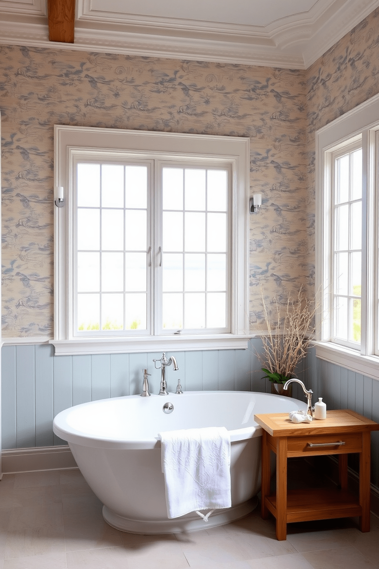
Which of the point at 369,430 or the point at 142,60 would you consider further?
the point at 142,60

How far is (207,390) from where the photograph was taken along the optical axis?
343 centimetres

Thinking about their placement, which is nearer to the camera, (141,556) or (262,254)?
(141,556)

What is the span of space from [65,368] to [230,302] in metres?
1.29

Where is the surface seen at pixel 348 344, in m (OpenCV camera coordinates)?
(1.06, 0.40, 3.13)

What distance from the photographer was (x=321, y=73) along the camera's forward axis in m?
3.36

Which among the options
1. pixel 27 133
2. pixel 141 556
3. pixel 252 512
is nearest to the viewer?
pixel 141 556

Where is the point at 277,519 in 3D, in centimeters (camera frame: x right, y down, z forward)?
(45, 120, 241)

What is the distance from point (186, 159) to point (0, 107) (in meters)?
1.31

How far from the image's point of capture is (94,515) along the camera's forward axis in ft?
8.71

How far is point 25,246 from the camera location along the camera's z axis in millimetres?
3207

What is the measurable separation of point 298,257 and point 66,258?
1737 mm

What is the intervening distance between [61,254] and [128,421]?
1220mm

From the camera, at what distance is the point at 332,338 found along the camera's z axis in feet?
11.0

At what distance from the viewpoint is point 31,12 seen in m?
3.00

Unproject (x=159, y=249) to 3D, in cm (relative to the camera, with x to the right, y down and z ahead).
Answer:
(-22, -26, 346)

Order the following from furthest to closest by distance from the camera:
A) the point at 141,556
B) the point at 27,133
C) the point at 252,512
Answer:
the point at 27,133, the point at 252,512, the point at 141,556

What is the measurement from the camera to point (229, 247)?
358cm

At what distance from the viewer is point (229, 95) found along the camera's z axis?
3.49m

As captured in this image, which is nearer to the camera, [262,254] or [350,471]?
[350,471]

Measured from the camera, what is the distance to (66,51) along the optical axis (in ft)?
10.6

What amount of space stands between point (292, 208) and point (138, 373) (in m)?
1.70

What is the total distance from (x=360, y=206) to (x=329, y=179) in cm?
43
